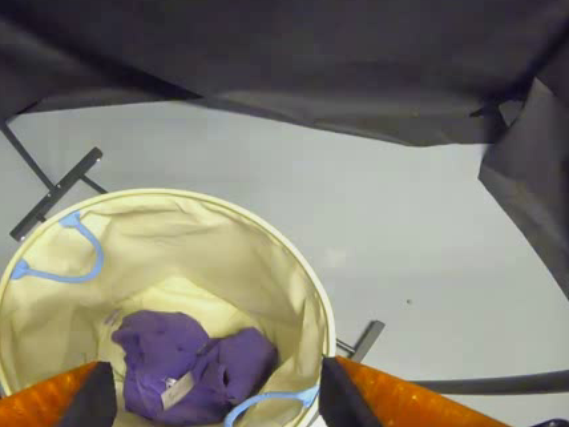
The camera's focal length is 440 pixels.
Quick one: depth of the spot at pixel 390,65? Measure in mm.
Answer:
848 millimetres.
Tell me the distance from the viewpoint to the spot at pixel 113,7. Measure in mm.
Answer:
680 millimetres.
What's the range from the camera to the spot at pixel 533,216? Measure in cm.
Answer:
97.0 centimetres.
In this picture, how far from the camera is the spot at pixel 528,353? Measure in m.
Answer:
0.806 metres.
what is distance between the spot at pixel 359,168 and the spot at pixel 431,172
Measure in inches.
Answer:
7.0 inches.
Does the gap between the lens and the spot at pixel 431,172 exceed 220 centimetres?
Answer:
No.
